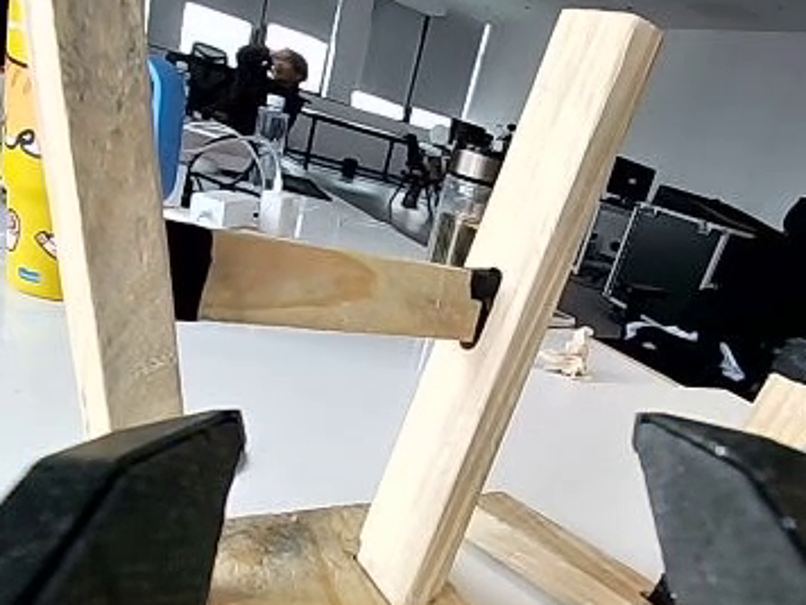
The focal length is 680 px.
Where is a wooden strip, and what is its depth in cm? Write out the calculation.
Position in the image: (589, 84)
Endpoints: (390, 602), (617, 14)
Apparent size = sqrt((617 - 390)**2 + (602 - 14)**2) = 630 px
Actual size ~ 21.0 cm
Depth = focal length * actual size / apparent size = 680 * 21.0 / 630 = 22.7 cm
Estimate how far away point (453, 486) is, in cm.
23.8
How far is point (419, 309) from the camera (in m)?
0.22
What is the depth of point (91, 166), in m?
0.15
